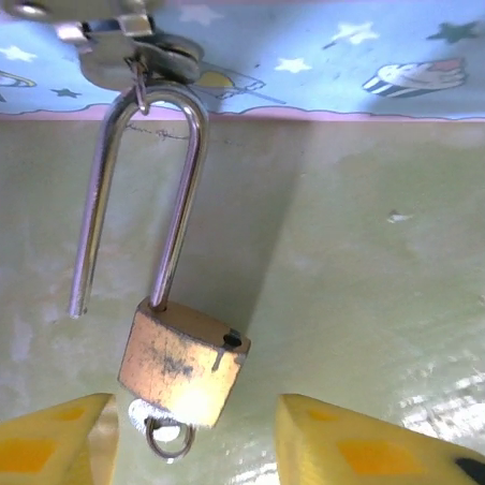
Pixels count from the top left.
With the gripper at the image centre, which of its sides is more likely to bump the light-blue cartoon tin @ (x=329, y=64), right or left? right
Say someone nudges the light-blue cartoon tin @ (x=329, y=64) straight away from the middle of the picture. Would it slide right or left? right
